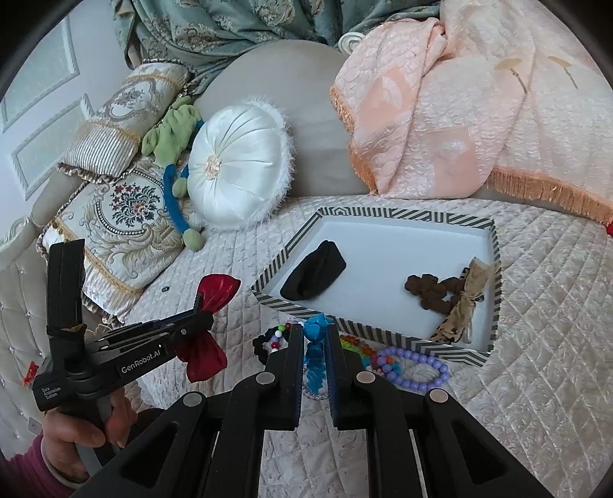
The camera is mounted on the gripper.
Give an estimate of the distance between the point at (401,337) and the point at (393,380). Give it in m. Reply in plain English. Going straight from the point at (401,337) to the point at (393,380) covers 0.044 metres.
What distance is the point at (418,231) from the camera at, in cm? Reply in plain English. The camera is separated from the point at (418,231) by 36.3 centimetres.
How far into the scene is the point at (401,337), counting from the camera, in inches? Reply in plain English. Relative to the camera, the point at (401,337) sits at a depth of 8.6 inches.
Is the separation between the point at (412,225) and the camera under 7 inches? No.
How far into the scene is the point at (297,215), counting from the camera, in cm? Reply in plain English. The point at (297,215) sits 56.2 centimetres from the camera.
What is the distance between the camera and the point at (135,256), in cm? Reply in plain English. The camera is separated from the point at (135,256) by 55.6 centimetres.
